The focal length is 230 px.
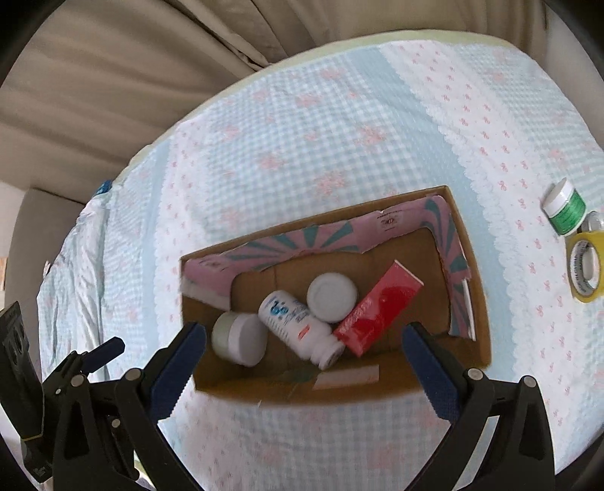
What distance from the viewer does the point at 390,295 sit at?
0.22m

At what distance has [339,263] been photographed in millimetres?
288

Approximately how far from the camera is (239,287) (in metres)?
0.33

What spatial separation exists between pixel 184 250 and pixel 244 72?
520mm

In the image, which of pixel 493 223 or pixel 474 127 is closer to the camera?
pixel 493 223

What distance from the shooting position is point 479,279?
0.15 metres

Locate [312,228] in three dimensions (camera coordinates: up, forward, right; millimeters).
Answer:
(28, 220, 10)

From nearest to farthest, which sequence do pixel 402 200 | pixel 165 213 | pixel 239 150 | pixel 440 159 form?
pixel 402 200 < pixel 440 159 < pixel 239 150 < pixel 165 213

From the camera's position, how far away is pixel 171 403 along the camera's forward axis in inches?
2.57

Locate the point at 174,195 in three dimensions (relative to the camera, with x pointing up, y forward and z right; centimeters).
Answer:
(13.8, 44.6, -28.1)

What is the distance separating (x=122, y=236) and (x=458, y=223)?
2.450ft

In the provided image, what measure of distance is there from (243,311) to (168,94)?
2.131 feet

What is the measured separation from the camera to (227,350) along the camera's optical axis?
0.834ft

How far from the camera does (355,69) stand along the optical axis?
13.26 inches

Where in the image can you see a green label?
(565,208)

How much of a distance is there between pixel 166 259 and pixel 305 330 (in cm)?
34.1

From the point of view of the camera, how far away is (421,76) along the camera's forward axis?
28.5cm

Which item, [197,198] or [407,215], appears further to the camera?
[197,198]
